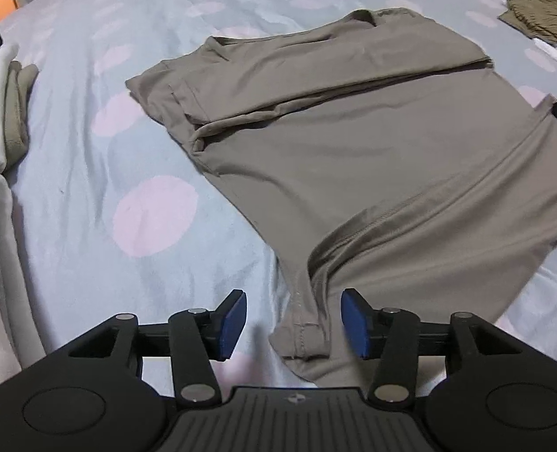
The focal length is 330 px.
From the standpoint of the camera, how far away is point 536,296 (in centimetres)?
19.3

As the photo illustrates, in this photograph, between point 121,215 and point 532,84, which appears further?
point 532,84

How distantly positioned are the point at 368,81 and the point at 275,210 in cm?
18.4

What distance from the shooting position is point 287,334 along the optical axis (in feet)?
0.61

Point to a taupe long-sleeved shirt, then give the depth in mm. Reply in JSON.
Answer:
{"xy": [360, 152], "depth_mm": 264}

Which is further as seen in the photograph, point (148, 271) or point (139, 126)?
point (139, 126)

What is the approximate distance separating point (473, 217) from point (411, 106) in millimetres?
139

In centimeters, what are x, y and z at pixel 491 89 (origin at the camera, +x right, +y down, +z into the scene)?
(26.4, -17.0, 32.2)

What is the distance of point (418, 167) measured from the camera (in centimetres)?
25.6

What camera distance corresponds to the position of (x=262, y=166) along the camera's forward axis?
0.26 meters

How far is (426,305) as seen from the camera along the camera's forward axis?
191mm

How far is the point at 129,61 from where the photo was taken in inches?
14.77

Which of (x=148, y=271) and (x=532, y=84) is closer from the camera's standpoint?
(x=148, y=271)

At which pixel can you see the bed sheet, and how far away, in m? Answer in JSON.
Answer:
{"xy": [152, 214], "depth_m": 0.240}

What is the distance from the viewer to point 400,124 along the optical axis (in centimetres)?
28.3

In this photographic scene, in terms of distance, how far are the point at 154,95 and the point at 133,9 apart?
1.317ft

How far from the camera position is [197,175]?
25.8cm

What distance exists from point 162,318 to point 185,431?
0.16 metres

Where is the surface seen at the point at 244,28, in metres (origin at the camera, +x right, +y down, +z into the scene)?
(-0.052, -0.279, 0.407)
